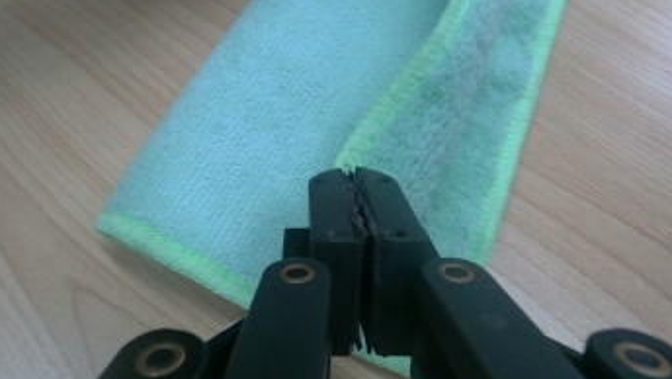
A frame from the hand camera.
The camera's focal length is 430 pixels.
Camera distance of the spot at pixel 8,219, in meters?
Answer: 0.146 meters
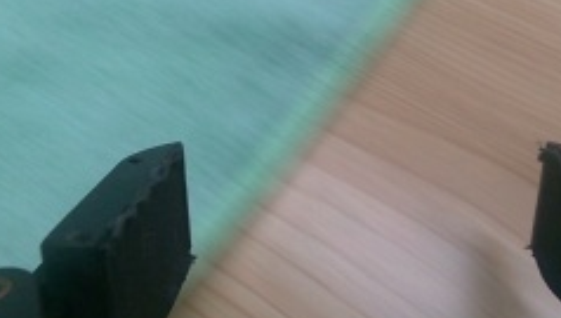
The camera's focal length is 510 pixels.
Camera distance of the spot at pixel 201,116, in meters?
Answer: 0.146 meters
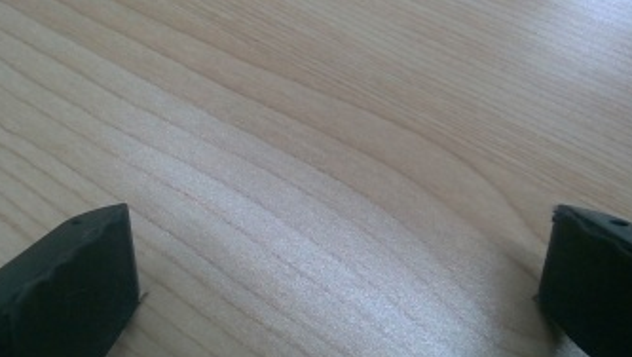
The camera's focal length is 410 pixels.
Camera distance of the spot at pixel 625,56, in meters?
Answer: 0.134 meters
